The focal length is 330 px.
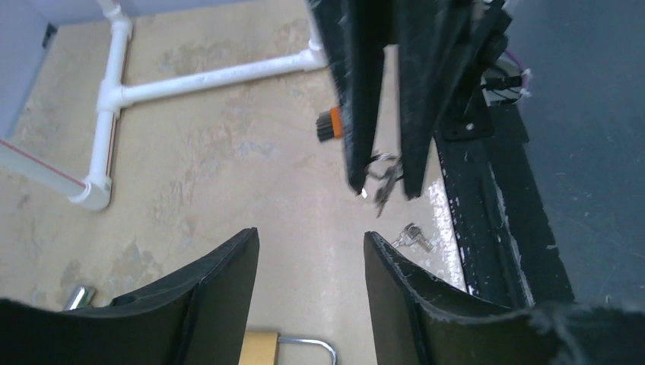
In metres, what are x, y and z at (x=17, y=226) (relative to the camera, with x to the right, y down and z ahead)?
(-0.462, 0.062, 0.482)

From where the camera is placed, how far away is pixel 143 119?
1.789ft

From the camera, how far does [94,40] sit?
644 mm

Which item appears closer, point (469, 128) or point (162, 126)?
point (469, 128)

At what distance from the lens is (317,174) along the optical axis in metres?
0.47

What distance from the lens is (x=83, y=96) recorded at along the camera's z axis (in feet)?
1.92

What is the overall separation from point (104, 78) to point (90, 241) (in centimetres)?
28.4

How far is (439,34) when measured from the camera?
10.7 cm

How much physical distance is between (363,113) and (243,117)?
0.43 m

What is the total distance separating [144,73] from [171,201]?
27.7 cm

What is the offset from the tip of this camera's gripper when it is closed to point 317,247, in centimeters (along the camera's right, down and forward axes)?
(-0.5, 5.6, 27.4)

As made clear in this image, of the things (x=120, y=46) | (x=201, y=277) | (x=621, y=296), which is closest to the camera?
(x=201, y=277)

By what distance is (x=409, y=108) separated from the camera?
4.57 inches

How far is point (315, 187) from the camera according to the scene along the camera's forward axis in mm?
459

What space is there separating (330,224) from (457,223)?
0.16 meters

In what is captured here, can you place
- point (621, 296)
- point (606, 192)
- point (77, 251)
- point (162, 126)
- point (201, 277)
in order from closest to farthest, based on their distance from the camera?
point (201, 277)
point (621, 296)
point (606, 192)
point (77, 251)
point (162, 126)

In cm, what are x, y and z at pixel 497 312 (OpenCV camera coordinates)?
(3.5, 2.6, 6.7)

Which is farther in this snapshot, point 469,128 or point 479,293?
point 469,128

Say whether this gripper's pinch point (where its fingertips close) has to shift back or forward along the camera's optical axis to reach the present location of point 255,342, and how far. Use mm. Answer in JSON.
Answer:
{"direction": "forward", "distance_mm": 218}

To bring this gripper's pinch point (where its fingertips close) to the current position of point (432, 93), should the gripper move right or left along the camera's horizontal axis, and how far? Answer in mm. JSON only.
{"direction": "right", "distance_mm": 46}

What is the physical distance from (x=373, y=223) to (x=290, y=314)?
0.15 m

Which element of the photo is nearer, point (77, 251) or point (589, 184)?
point (589, 184)

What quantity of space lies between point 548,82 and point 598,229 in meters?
0.23

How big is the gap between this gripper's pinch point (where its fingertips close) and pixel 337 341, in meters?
0.27

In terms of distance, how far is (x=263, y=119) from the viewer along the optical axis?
520mm

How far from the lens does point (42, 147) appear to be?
0.54m

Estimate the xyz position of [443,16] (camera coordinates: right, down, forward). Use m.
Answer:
(0.037, -0.054, 0.104)
